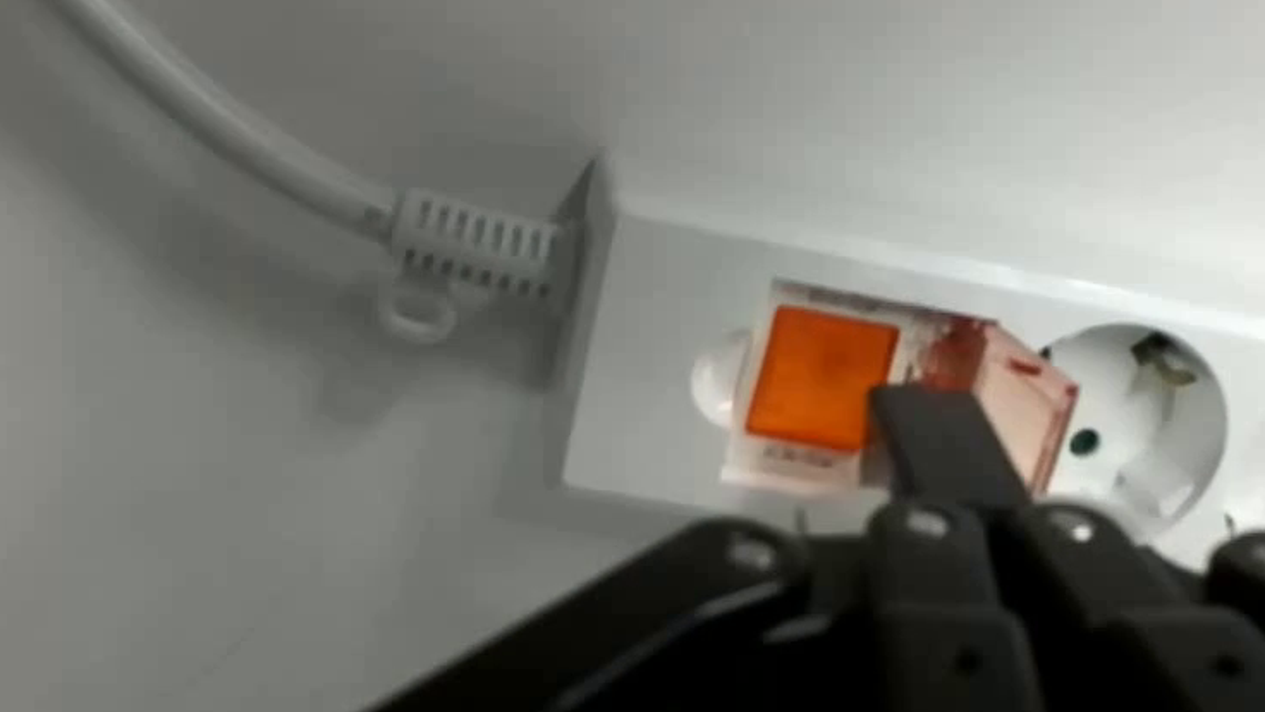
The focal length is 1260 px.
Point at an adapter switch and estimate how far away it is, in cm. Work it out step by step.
Position in the image: (824, 375)
Edge pixels: (805, 447), (836, 315)
Span in the image = sqrt((836 - 805)**2 + (447 - 315)**2) = 136 px
True span ~ 2.2 cm
Depth = focal length * true span / span in the image = 1260 * 2.2 / 136 = 20.4 cm
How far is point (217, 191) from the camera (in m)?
0.21
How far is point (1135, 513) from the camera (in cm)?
21.7
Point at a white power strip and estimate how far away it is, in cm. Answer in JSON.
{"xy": [645, 392], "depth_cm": 19.4}
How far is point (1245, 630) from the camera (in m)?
0.10
